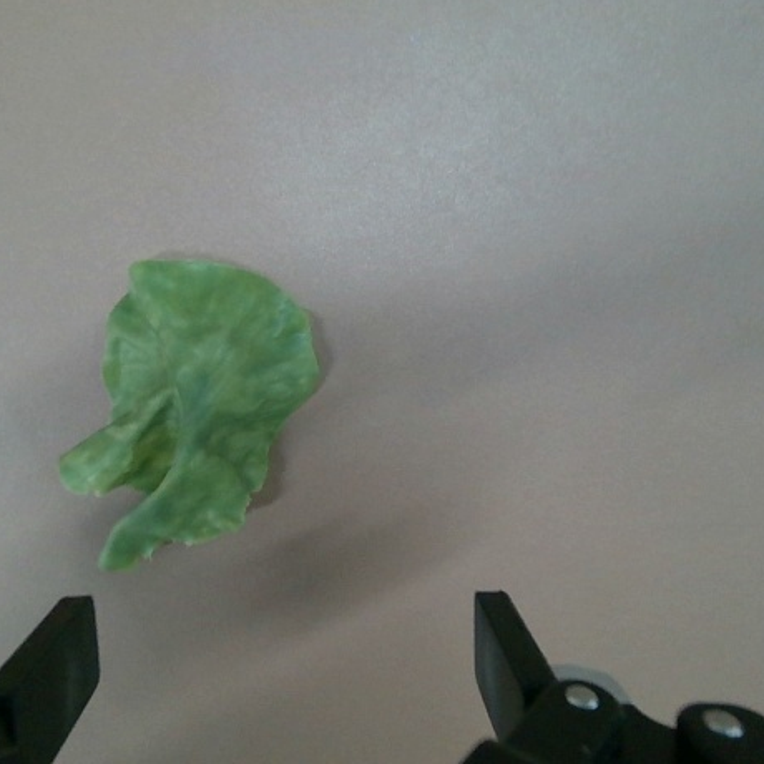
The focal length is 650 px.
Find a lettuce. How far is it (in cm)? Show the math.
Location: (196, 404)
Opposite edges: (144, 558), (240, 268)
Size in pixels = √((240 - 144)² + (558 - 268)²) = 305 px
Actual size ≈ 12.9 cm
Depth = focal length · actual size / size in pixels = 650 · 12.9 / 305 = 27.5 cm
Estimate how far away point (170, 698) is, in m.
0.296
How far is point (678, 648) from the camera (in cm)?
29.0
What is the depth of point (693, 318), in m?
0.266
